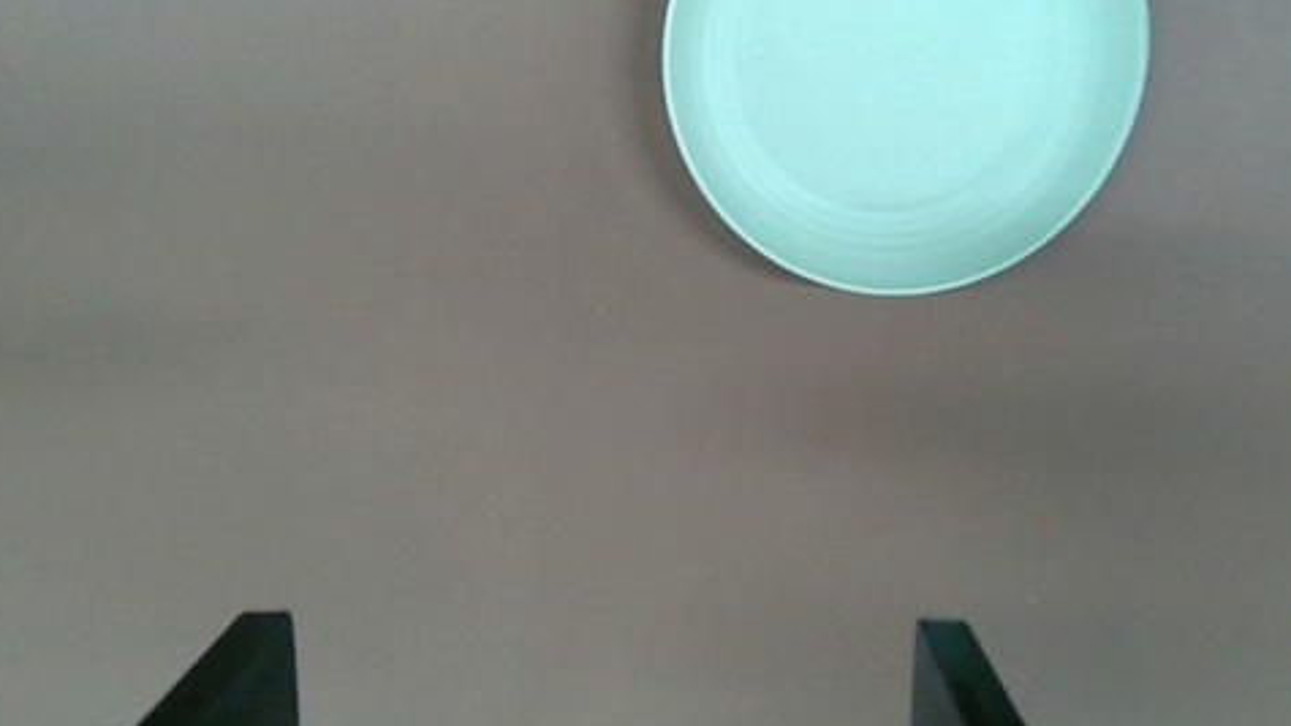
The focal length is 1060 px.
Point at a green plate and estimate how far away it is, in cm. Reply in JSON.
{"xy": [909, 12], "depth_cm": 50.2}
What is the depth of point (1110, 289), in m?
0.54
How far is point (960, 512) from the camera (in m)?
0.57
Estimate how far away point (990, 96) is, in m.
0.51
